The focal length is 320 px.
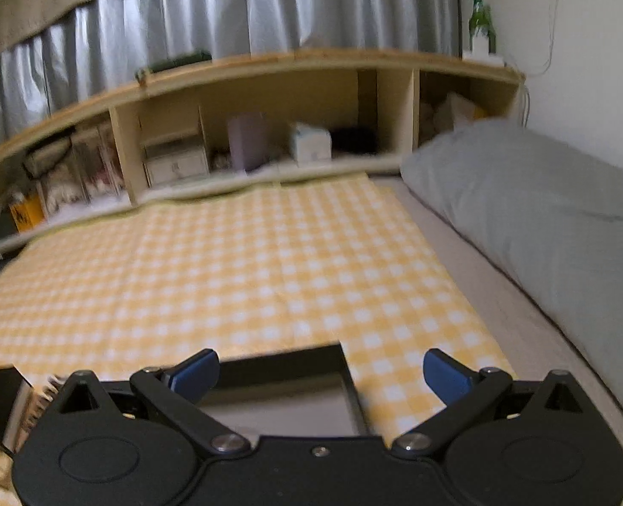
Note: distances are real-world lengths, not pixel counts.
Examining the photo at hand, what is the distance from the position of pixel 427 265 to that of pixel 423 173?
23.9 centimetres

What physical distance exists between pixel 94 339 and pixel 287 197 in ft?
1.505

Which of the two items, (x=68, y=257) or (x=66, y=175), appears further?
(x=66, y=175)

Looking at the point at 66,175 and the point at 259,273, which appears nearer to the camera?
the point at 259,273

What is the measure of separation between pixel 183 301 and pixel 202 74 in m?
0.457

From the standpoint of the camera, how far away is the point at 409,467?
4.5 centimetres

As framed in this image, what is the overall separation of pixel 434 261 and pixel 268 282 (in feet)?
0.845

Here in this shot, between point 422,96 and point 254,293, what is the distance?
30.93 inches

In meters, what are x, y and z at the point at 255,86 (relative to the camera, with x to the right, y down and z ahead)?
(-0.160, -0.470, 0.797)

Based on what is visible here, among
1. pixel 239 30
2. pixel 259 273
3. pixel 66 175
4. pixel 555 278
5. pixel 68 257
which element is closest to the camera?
pixel 555 278

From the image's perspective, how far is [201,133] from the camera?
74.1 cm

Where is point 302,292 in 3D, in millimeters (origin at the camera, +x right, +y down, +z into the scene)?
(-12, 54, 435)

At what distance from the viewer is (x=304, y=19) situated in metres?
0.763

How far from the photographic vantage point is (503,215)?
16.97 inches

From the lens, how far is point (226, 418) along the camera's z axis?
0.279 metres

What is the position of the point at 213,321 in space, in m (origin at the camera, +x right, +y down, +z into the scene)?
(-0.132, 0.090, 0.402)

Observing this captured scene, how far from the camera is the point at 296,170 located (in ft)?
2.436

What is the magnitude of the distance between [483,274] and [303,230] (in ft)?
1.026

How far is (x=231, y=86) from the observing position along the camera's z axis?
0.780 m

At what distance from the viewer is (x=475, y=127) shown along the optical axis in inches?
24.86

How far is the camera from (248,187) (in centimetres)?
71.9

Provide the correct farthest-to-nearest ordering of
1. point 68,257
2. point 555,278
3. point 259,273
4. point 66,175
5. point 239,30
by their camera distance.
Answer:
point 239,30, point 66,175, point 68,257, point 259,273, point 555,278

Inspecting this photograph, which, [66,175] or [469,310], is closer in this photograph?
[469,310]
